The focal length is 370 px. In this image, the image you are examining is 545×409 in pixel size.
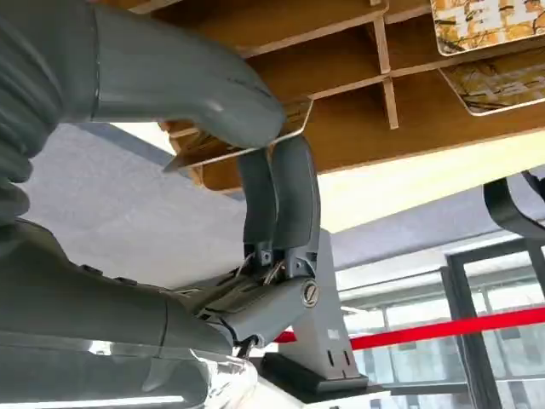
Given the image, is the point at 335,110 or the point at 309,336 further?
the point at 309,336

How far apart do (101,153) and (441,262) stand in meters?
2.668

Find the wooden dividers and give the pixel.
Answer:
(383, 60)

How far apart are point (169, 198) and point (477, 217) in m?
2.100

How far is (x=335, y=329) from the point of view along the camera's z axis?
1198mm

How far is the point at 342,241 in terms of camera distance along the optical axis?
9.415 ft

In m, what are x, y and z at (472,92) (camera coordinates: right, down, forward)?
(0.076, -0.043, 0.138)

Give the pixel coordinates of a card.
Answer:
(209,152)

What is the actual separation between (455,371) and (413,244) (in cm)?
109.4

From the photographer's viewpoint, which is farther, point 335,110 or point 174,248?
point 174,248

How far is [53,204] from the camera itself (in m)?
2.056

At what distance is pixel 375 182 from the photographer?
480 mm

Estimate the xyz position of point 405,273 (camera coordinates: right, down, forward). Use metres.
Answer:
(1.160, 0.596, 3.165)

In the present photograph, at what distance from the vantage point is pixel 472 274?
3151 millimetres

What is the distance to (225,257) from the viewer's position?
9.783 feet

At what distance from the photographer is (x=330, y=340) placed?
1.151m

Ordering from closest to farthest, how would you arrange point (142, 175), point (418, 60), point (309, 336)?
point (418, 60)
point (309, 336)
point (142, 175)

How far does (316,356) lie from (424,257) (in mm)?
2335

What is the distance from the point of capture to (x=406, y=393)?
10.413 feet
